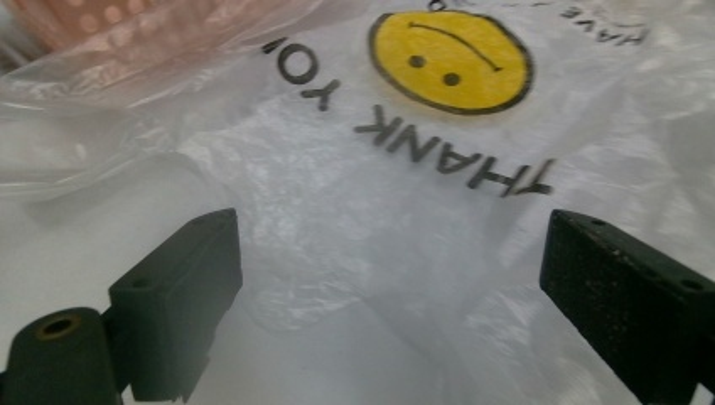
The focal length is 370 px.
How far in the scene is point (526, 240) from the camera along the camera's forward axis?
0.179 metres

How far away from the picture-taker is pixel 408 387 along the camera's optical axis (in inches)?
5.59

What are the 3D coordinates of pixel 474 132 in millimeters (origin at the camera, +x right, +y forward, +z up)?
(72, 225, 43)

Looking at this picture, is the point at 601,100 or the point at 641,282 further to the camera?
the point at 601,100

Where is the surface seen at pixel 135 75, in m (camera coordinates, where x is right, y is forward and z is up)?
(-0.156, 0.257, 0.090)

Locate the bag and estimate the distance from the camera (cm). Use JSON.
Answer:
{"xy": [405, 203], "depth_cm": 19.7}

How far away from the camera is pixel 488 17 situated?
275 millimetres

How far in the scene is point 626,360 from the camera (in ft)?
0.232

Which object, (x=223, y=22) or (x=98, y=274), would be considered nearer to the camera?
(x=98, y=274)

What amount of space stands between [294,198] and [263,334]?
0.074 m

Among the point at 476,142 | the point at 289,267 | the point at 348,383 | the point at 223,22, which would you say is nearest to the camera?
the point at 348,383

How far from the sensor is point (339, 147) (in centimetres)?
22.3

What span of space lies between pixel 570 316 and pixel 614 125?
0.170 meters

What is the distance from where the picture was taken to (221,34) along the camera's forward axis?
285mm

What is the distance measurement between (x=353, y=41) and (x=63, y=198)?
213mm

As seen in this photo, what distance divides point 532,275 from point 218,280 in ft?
0.469

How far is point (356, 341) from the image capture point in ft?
0.505

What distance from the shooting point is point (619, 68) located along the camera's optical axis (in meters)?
0.233
